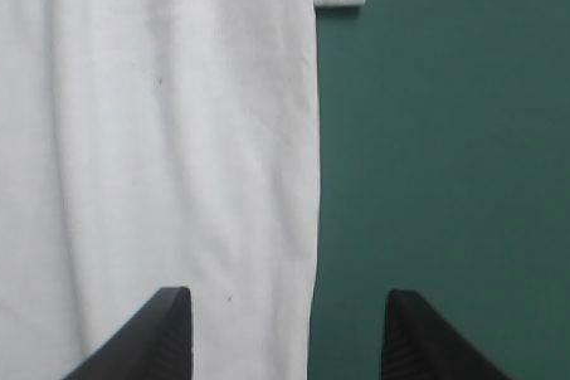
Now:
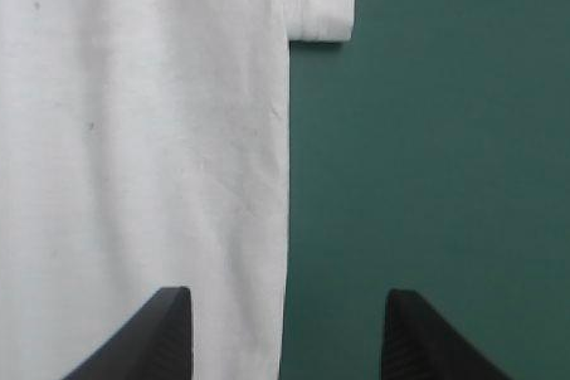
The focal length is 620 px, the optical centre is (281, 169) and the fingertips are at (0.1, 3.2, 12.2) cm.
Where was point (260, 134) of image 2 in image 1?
[294, 80]
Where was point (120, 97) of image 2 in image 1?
[182, 57]
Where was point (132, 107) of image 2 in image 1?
[192, 65]
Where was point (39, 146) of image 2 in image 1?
[120, 97]
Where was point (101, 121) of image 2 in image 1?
[167, 76]
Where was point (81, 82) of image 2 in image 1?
[151, 46]
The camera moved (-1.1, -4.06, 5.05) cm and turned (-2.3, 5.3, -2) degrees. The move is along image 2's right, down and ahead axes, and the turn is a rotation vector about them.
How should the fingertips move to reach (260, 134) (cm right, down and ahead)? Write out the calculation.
Match in image 1: (294, 80)
Lens distortion: small
Without the rotation = (294, 80) rotated by (2.3, -5.3, 2) degrees = (240, 54)
Disparity in y = 54 − 134 = -80 px
Pixels from centre = 54 − 169 = -115 px
Depth = (focal length × move down − pixels from centre × move ahead) / disparity = (620 × (-4.06) − (-115) × 5.05) / (-80) = (-2517.2 − (-580.75)) / (-80) = -1936.45 / (-80) = 24.2 cm
Right of the camera = (x − centre x) × depth / focal length = (260 − 281) × 24.2 / 620 = -0.8 cm
Down from the camera = (y − centre y) × depth / focal length = (134 − 169) × 24.2 / 620 = -1.4 cm
From the fingertips = (right, down, depth) − fingertips = (-0.8, -1.4, 24.2) − (0.1, 3.2, 12.2) = (-0.9, -4.6, 12.0) cm
Is that point where the fingertips would close? no
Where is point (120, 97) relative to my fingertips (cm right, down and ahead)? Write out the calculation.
Match in image 1: (182, 57)
Lens distortion: small
Without the rotation = (182, 57) rotated by (2.3, -5.3, 2) degrees = (126, 24)
Disparity in y = 24 − 97 = -73 px
Pixels from centre = 24 − 169 = -145 px
Depth = (focal length × move down − pixels from centre × move ahead) / disparity = (620 × (-4.06) − (-145) × 5.05) / (-73) = (-2517.2 − (-732.25)) / (-73) = -1784.95 / (-73) = 24.5 cm
Right of the camera = (x − centre x) × depth / focal length = (120 − 281) × 24.5 / 620 = -6.4 cm
Down from the camera = (y − centre y) × depth / focal length = (97 − 169) × 24.5 / 620 = -2.8 cm
From the fingertips = (right, down, depth) − fingertips = (-6.4, -2.8, 24.5) − (0.1, 3.2, 12.2) = (-6.5, -6.0, 12.3) cm
Is that point where the fingertips would close? no
